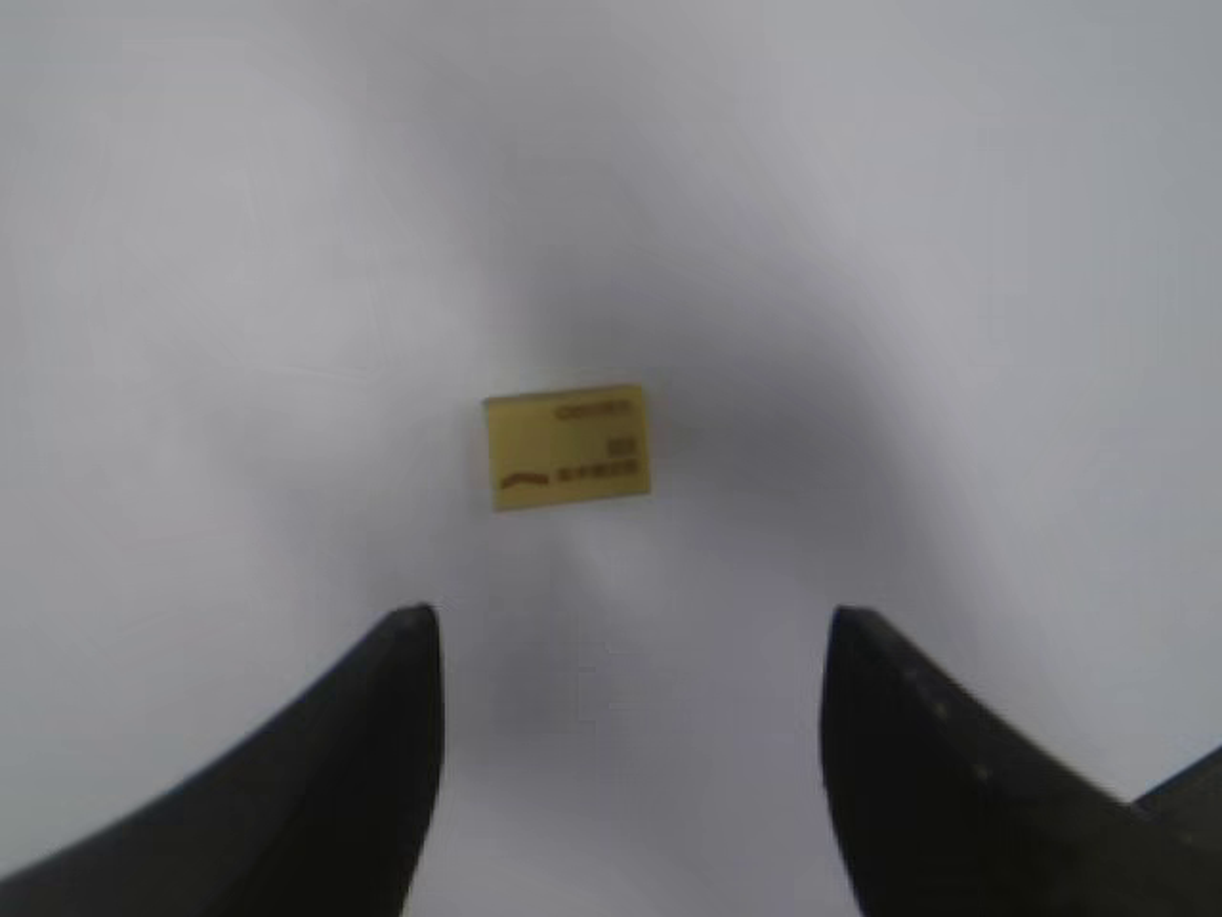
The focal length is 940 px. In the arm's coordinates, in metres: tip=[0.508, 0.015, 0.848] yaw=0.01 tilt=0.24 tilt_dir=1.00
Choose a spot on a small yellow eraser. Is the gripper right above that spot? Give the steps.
Small yellow eraser: pixel (562, 447)
Spot straight below the gripper: (577, 530)
Error right in the picture ≈ -0.004 m
Error up in the picture ≈ 0.020 m
Picture right, in the arm's axes = (cos(yaw), sin(yaw)) = (cos(0.01), sin(0.01)) = (1.000, 0.010)
Picture up, in the arm's axes = (-sin(yaw), cos(yaw)) = (-0.010, 1.000)
Move = error right × picture right + error up × picture up = -0.004 × (1.000, 0.010) + 0.020 × (-0.010, 1.000) = (-0.004, 0.020) m
Target = tip + move = (0.508, 0.015) + (-0.004, 0.020) = (0.504, 0.035) m
Length of the move = √((-0.004)² + 0.020²) = 0.02040 m
Lined up (within 0.02 m)? 0.02040 ≥ 0.02, so no
